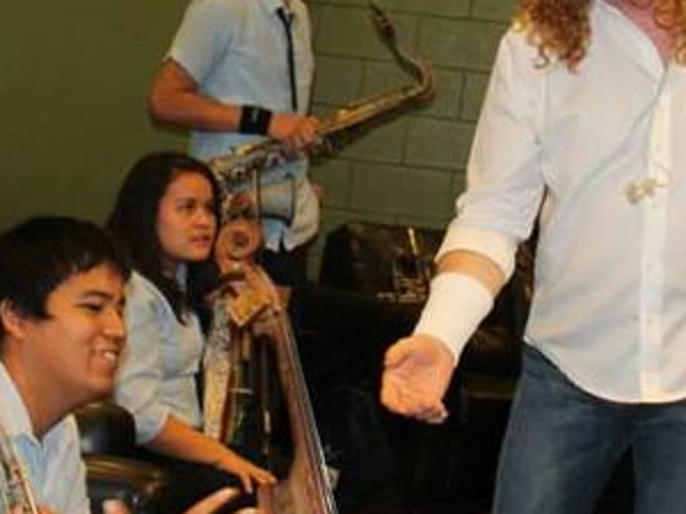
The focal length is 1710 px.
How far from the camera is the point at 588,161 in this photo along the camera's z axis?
2560 mm

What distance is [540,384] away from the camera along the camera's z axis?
2604 mm

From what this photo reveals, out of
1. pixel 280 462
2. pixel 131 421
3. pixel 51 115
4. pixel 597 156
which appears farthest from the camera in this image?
pixel 51 115

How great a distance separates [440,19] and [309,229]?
5.39 feet

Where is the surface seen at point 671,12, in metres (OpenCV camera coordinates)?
(0.49, -0.36, 2.51)

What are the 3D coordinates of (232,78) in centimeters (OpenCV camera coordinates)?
(-32, -52, 505)

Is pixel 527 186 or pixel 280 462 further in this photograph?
pixel 280 462

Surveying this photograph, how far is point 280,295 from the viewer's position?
3425mm

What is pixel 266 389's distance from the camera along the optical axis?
4.07 m

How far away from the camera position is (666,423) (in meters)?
2.53

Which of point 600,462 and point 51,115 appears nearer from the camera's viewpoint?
point 600,462

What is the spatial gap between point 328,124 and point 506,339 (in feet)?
2.92

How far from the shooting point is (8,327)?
111 inches

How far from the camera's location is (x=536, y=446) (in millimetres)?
2579

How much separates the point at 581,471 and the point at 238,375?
1.61 meters

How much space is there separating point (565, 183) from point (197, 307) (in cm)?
152

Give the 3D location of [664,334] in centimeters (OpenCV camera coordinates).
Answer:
(47, 12, 249)

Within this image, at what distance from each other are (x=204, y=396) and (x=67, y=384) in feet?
4.05

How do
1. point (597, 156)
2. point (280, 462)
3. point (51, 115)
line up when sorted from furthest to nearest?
1. point (51, 115)
2. point (280, 462)
3. point (597, 156)

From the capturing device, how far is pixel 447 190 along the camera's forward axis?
262 inches

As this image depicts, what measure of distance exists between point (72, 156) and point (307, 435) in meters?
3.27

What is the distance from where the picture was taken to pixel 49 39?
577 cm

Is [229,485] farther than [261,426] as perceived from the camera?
No
